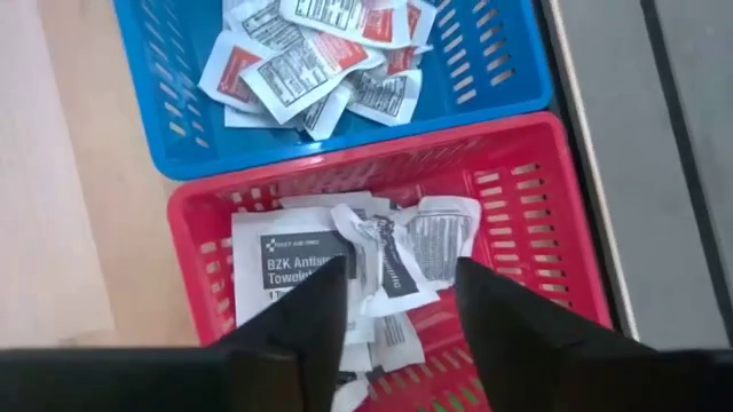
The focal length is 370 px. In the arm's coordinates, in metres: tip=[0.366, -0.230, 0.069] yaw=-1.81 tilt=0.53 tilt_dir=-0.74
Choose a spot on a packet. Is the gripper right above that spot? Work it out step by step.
Packet: at (368, 22)
Spot straight below the gripper: (368, 264)
Offset right in the image ≈ 0.003 m
Offset up in the image ≈ 0.113 m
Image right, in the arm's axes = (cos(yaw), sin(yaw)) = (cos(-1.81), sin(-1.81)) = (-0.237, -0.972)
Image up, in the arm's axes = (-sin(yaw), cos(yaw)) = (0.972, -0.237)
Move = offset right × image right + offset up × image up = 0.003 × (-0.237, -0.972) + 0.113 × (0.972, -0.237) = (0.109, -0.030) m
Target = tip + move = (0.366, -0.230) + (0.109, -0.030) = (0.475, -0.260) m
Length of the move = √(0.109² + (-0.030)²) = 0.113 m
Lined up (within 0.02 m)? 0.113 ≥ 0.02, so no
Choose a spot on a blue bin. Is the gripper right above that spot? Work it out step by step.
Blue bin: at (487, 84)
Spot straight below the gripper: (368, 264)
Offset right in the image ≈ 0.060 m
Offset up in the image ≈ 0.085 m
Image right, in the arm's axes = (cos(yaw), sin(yaw)) = (cos(-1.81), sin(-1.81)) = (-0.237, -0.972)
Image up, in the arm's axes = (-sin(yaw), cos(yaw)) = (0.972, -0.237)
Move = offset right × image right + offset up × image up = 0.060 × (-0.237, -0.972) + 0.085 × (0.972, -0.237) = (0.068, -0.078) m
Target = tip + move = (0.366, -0.230) + (0.068, -0.078) = (0.434, -0.308) m
Length of the move = √(0.068² + (-0.078)²) = 0.103 m
Lined up (within 0.02 m)? 0.103 ≥ 0.02, so no
